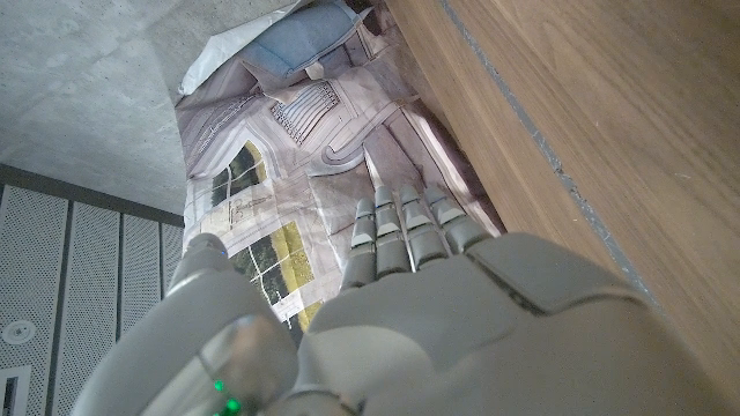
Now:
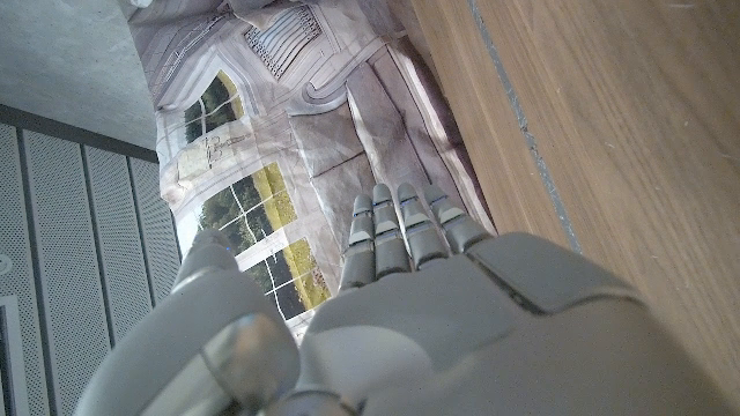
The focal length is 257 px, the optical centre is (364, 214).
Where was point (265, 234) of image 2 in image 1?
[280, 296]
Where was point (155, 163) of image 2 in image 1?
[182, 227]
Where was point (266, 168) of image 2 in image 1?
[284, 227]
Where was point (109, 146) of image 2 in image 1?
[145, 214]
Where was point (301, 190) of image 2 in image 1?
[318, 248]
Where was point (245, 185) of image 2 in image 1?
[263, 245]
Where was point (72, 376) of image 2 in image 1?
out of view
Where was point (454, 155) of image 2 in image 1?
[478, 207]
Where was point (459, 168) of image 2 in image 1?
[485, 219]
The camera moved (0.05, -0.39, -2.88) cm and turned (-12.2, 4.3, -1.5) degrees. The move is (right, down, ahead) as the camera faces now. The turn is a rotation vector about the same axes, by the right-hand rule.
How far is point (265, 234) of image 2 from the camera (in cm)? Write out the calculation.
Same point in image 1: (280, 296)
Lens distortion: small
With the camera's turn undone = (280, 296) rotated by (12.2, -4.3, 1.5) degrees = (261, 238)
Shift in x = 261 - 265 = -4 px, too small to triangulate
Depth ~ 62.7 cm
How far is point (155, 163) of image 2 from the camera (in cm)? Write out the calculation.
Same point in image 1: (182, 227)
Lens distortion: small
With the camera's turn undone = (182, 227) rotated by (12.2, -4.3, 1.5) degrees = (149, 166)
Shift in x = 149 - 155 = -6 px, too small to triangulate
Depth ~ 153.7 cm
